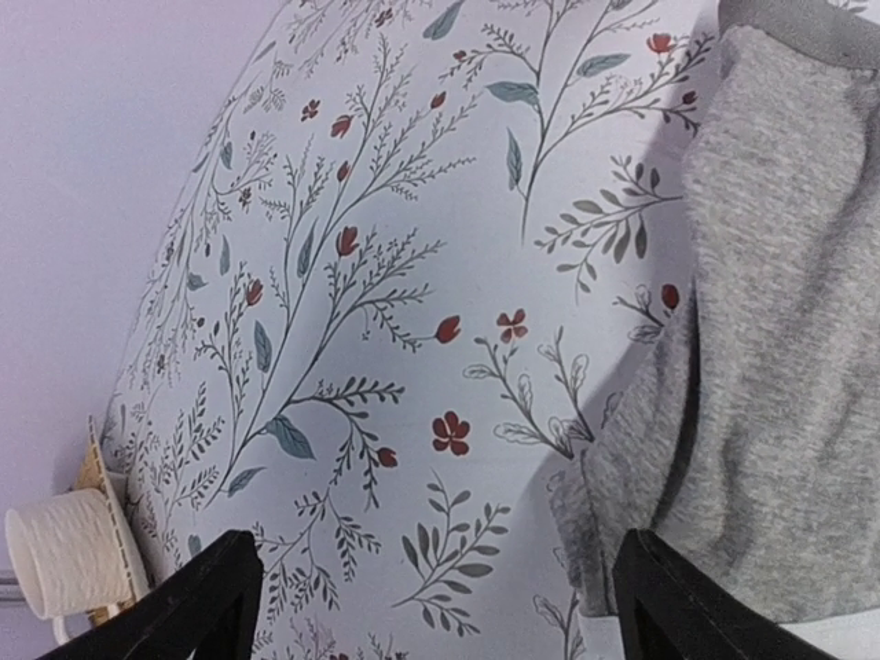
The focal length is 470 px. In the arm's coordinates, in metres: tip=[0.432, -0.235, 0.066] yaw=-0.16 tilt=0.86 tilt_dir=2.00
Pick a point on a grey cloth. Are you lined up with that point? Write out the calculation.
Grey cloth: pixel (737, 450)
Where the gripper would land if it went straight down: (540, 516)
Offset right in the image ≈ 0.064 m
Offset up in the image ≈ 0.020 m
Image right, in the arm's axes = (cos(yaw), sin(yaw)) = (cos(-0.16), sin(-0.16)) = (0.987, -0.159)
Image up, in the arm's axes = (-sin(yaw), cos(yaw)) = (0.159, 0.987)
Move = offset right · image right + offset up · image up = 0.064 · (0.987, -0.159) + 0.020 · (0.159, 0.987) = (0.066, 0.010) m
Goal = tip + move = (0.432, -0.235) + (0.066, 0.010) = (0.498, -0.225) m
Distance to move = √(0.066² + 0.010²) = 0.067 m
Lined up (within 0.02 m)? 0.067 ≥ 0.02, so no
